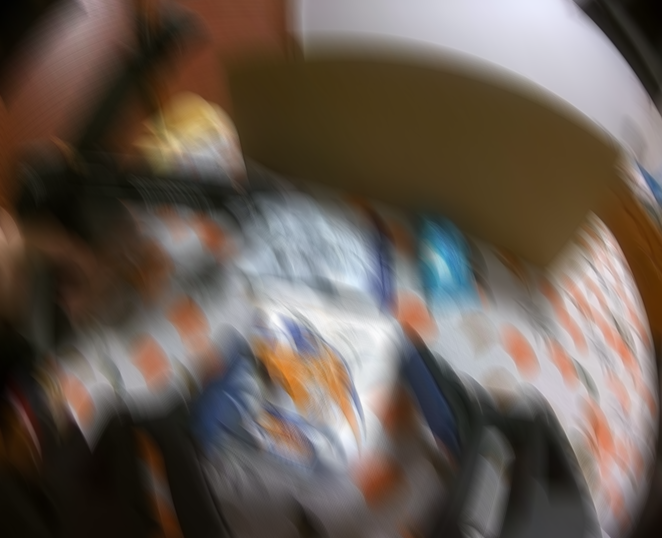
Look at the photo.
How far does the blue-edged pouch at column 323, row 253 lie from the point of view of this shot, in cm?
14.3 centimetres.
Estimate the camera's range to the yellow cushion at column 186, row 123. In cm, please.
50.0 centimetres.
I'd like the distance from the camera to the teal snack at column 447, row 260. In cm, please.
14.2 centimetres.
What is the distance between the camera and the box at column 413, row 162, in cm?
14.7 centimetres.
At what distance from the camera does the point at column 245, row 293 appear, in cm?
14.6 centimetres.
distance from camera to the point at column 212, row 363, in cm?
11.8 centimetres.
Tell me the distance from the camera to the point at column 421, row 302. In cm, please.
14.0 centimetres.
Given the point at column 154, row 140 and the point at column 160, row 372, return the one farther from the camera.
The point at column 154, row 140.
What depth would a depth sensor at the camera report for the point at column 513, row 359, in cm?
11.2 centimetres.
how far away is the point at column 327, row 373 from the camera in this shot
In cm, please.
10.1 centimetres.
